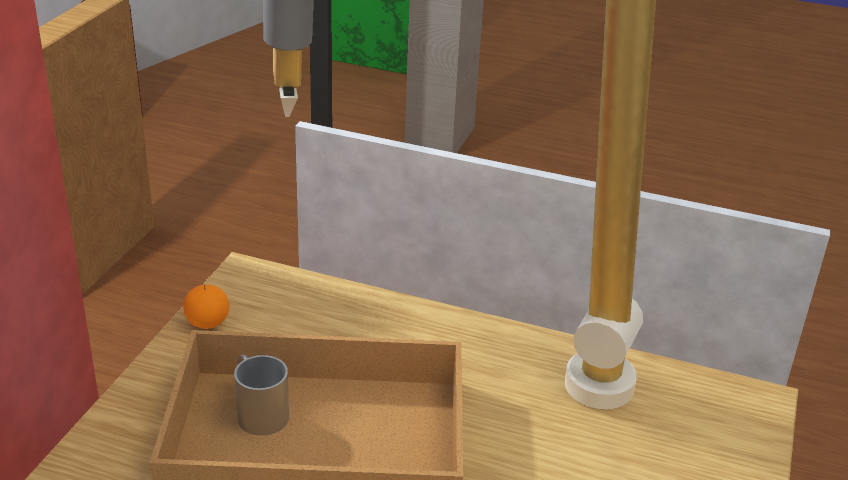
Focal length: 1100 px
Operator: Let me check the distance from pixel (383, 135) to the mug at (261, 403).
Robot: 9.1 ft
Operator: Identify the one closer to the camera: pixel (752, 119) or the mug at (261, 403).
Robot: the mug at (261, 403)
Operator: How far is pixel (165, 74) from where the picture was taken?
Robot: 14.8 ft
